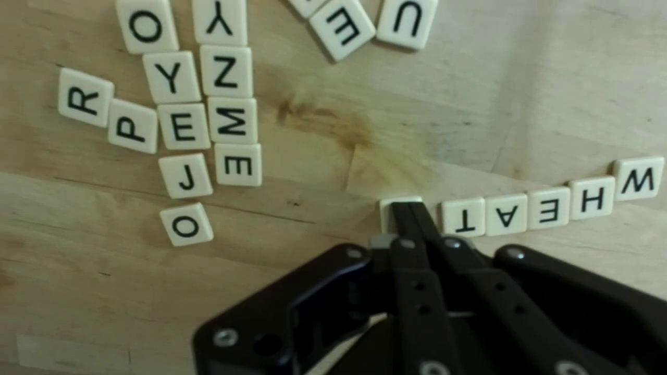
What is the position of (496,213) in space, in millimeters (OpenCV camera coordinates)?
(71, 11, 169)

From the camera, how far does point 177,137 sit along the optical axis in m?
0.15

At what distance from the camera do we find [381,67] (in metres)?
0.15

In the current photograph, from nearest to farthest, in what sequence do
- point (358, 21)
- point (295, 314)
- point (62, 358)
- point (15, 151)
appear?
point (295, 314) → point (358, 21) → point (15, 151) → point (62, 358)

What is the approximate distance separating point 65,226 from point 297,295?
0.13 m

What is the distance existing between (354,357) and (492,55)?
0.12m

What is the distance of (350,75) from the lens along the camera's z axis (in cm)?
14.8

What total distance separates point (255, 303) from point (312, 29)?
0.10 metres

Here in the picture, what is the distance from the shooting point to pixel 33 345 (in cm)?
20.1

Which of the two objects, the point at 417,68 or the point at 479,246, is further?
the point at 479,246

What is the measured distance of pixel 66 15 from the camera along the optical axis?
13.8 cm

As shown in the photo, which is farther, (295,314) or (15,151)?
(15,151)

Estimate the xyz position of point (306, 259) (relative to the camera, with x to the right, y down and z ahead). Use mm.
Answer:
(-14, 34, 181)

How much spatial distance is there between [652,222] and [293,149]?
168 millimetres

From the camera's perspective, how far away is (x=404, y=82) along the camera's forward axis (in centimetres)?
15.0

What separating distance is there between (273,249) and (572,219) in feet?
0.45

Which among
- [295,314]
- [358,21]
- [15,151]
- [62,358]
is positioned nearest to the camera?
[295,314]

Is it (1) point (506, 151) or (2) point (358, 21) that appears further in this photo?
(1) point (506, 151)

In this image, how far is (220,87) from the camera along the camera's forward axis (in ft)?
0.47

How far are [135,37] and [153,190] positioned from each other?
0.206 feet

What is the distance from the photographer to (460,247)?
125mm

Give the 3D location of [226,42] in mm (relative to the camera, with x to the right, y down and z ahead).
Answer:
(-40, -53, 140)

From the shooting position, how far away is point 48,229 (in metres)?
0.17
